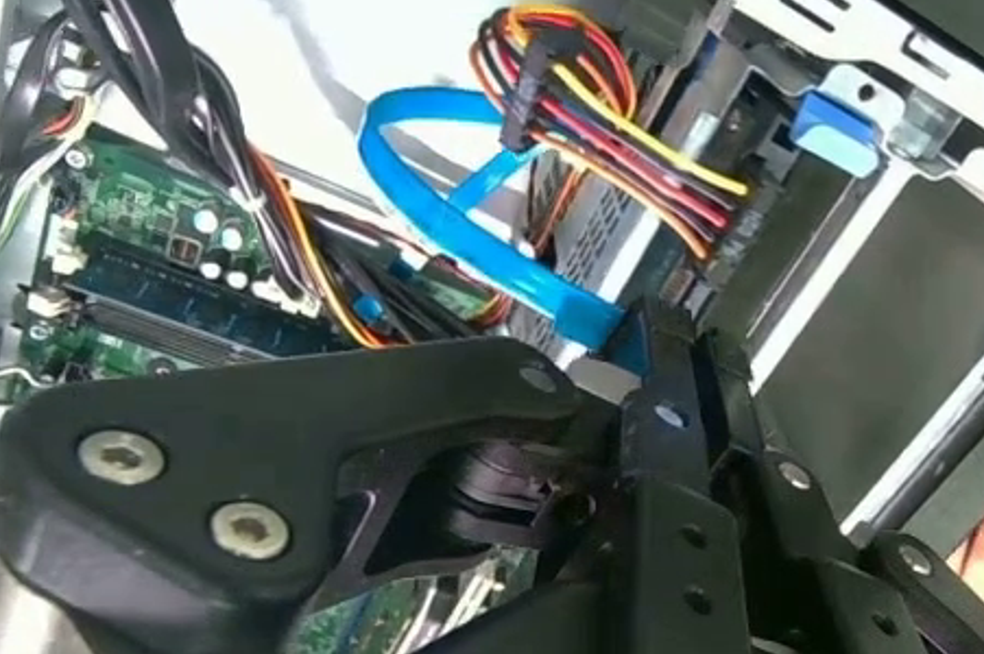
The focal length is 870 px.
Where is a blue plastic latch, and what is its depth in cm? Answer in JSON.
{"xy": [830, 131], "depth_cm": 16.2}
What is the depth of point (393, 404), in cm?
9.3
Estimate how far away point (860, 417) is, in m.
0.26
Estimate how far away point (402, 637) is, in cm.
33.5
